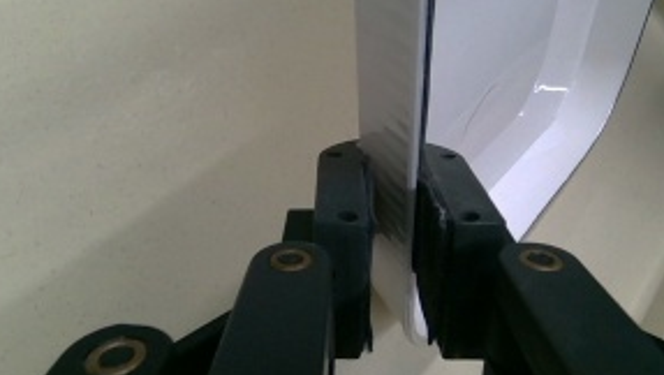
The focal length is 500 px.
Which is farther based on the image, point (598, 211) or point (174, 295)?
point (598, 211)

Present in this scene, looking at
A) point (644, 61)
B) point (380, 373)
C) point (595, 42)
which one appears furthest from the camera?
point (644, 61)

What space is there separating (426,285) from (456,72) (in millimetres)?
61

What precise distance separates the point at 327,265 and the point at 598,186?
180 millimetres

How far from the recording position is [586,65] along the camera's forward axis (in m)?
0.180

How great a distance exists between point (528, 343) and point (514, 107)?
11.8 centimetres

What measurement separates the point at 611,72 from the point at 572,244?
0.221ft

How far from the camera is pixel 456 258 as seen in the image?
79 mm

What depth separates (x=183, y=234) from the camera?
13.8 centimetres

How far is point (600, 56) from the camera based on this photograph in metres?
0.180

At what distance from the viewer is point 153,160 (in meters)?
0.141

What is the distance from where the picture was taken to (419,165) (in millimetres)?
99

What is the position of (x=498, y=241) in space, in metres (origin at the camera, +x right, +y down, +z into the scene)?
(0.026, 0.009, 0.078)

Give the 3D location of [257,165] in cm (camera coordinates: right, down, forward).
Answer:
(-2.2, -0.7, 15.3)

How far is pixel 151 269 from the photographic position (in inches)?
5.20

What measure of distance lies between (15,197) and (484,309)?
0.112m

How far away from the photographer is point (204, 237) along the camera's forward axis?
14.0 cm

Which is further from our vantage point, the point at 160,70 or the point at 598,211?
the point at 598,211

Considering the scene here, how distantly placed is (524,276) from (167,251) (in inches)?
3.79

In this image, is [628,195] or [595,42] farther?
[628,195]

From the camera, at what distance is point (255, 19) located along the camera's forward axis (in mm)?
169

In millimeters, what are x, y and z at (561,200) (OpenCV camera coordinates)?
(93, 5, 199)

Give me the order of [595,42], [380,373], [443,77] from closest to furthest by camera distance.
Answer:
1. [443,77]
2. [380,373]
3. [595,42]
